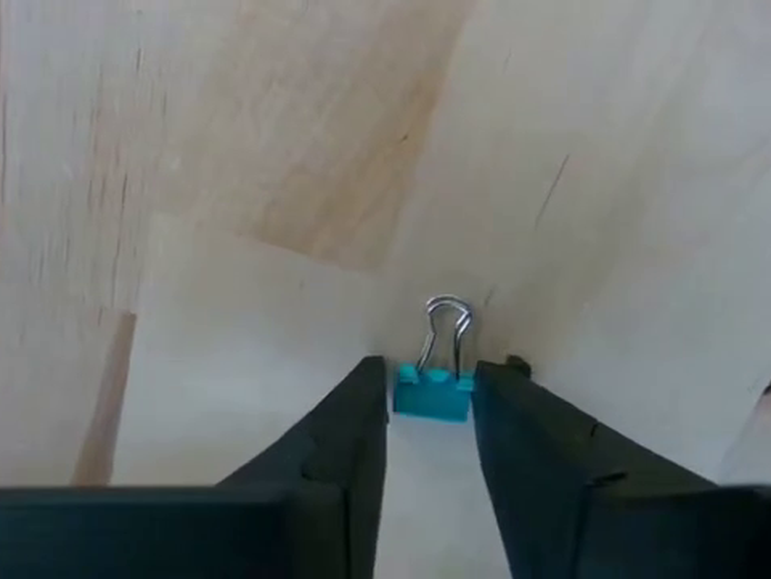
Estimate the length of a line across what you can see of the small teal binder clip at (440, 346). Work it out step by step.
Real span ~ 2.3 cm
Edges: (429, 416), (448, 297)
Apparent span = sqrt((448 - 429)**2 + (416 - 297)**2) = 121 px
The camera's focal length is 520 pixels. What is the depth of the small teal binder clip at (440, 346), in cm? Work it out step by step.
Depth = focal length * real span / apparent span = 520 * 2.3 / 121 = 9.9 cm
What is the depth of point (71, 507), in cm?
3.5
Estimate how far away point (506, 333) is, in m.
0.105
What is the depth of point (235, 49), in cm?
8.5
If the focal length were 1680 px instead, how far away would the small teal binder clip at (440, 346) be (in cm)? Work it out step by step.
Depth = focal length * real span / apparent span = 1680 * 2.3 / 121 = 31.9 cm
